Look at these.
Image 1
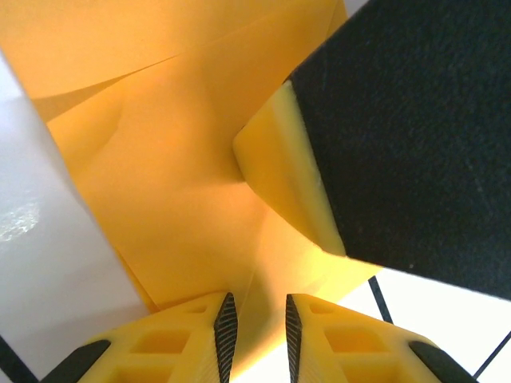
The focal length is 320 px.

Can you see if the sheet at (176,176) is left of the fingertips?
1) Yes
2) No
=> 1
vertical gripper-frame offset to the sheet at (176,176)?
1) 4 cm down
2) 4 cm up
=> 2
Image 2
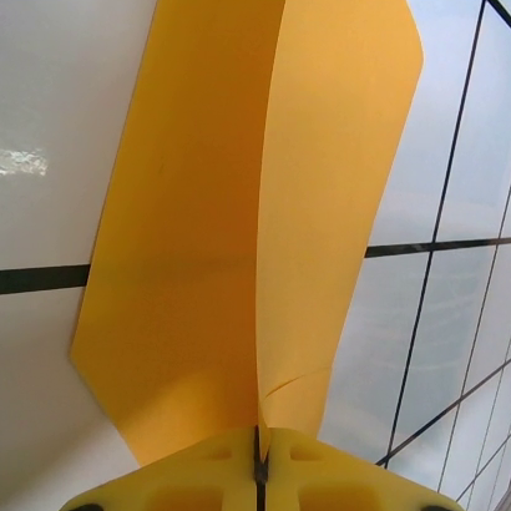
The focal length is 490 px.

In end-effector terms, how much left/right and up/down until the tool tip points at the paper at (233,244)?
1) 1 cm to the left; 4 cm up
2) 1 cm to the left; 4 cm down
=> 1
